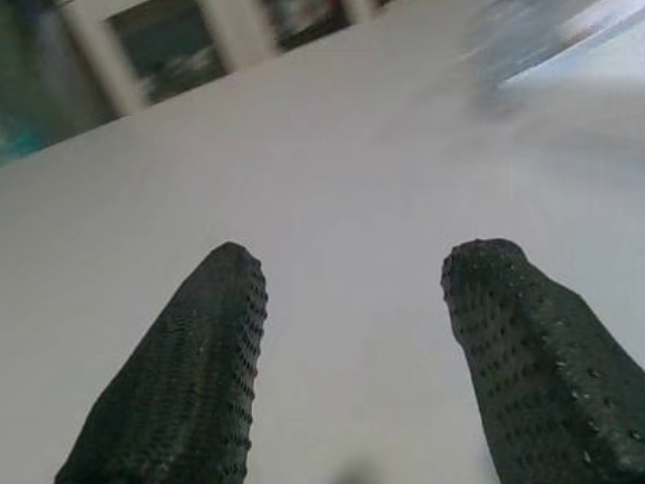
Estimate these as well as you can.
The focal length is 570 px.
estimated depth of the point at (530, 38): 342 millimetres
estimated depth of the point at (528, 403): 73 millimetres
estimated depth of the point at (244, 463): 77 millimetres
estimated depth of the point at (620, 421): 60 millimetres
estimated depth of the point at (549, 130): 275 millimetres
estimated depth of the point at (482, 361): 89 millimetres
